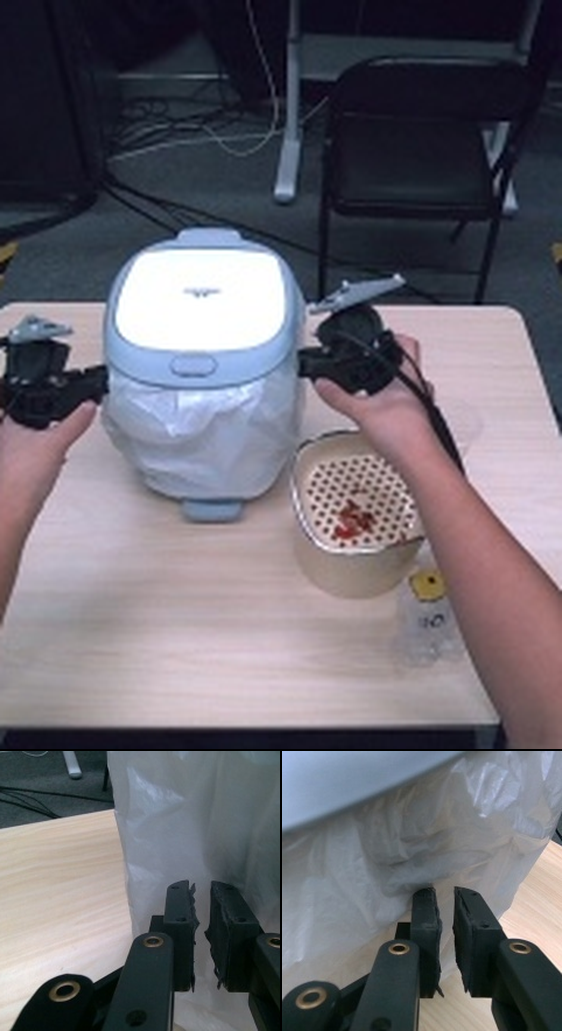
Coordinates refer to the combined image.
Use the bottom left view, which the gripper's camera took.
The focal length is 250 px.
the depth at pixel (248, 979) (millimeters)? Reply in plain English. From the look of it, pixel (248, 979) is 80 mm from the camera.
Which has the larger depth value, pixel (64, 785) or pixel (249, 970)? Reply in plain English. Of pixel (64, 785) and pixel (249, 970), the more distant from the viewpoint is pixel (64, 785).
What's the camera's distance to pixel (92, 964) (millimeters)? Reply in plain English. The distance from the camera to pixel (92, 964) is 259 mm.
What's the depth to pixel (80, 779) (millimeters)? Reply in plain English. The camera is separated from pixel (80, 779) by 1606 mm.
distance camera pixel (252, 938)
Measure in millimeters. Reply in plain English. The camera depth at pixel (252, 938) is 77 mm.
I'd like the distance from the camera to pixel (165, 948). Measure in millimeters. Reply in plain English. Measured from the camera, pixel (165, 948) is 70 mm away.
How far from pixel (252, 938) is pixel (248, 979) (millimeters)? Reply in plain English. The real-world distance between pixel (248, 979) and pixel (252, 938) is approximately 15 mm.
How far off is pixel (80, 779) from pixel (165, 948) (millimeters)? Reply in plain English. The 3D distance between pixel (165, 948) and pixel (80, 779) comes to 1722 mm.
